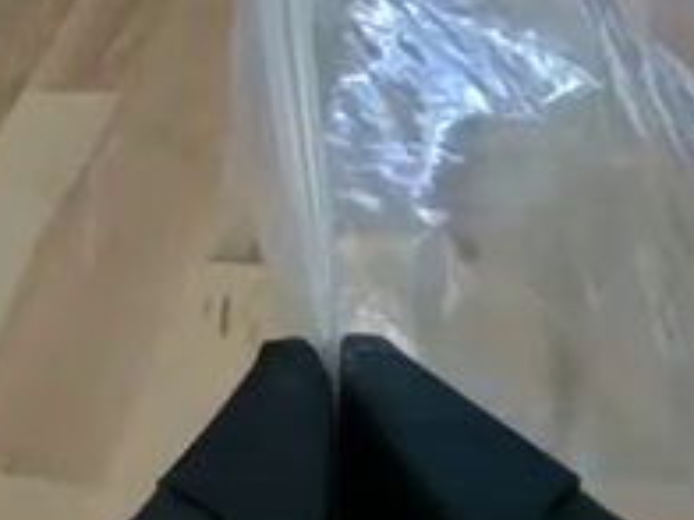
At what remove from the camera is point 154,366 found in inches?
12.74

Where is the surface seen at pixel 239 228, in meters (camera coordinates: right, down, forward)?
(-0.035, -0.010, 0.362)

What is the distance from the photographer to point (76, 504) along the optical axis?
11.48 inches

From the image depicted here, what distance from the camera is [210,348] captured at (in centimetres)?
32.7

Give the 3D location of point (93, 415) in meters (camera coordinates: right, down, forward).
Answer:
(-0.071, 0.043, 0.312)

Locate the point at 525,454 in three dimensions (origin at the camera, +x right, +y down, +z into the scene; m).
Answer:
(0.012, 0.013, 0.081)

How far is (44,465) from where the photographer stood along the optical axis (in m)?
0.301

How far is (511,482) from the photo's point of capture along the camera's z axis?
0.251 feet

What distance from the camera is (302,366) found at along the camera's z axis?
0.097 meters

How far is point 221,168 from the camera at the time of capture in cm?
38.2

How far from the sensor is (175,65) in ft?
1.397

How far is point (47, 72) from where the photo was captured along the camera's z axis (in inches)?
16.85
